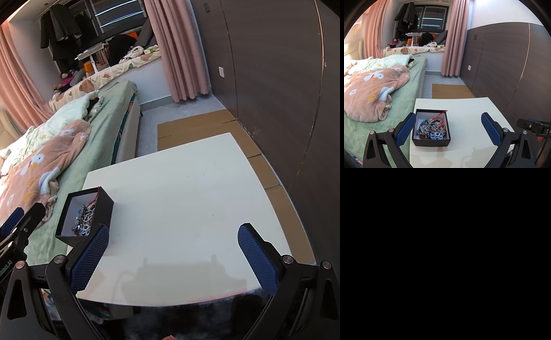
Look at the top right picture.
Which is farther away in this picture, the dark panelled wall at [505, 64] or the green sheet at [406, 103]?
the dark panelled wall
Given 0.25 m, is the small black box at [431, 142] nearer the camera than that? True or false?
true
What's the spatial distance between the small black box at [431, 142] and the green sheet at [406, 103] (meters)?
around 0.25 m
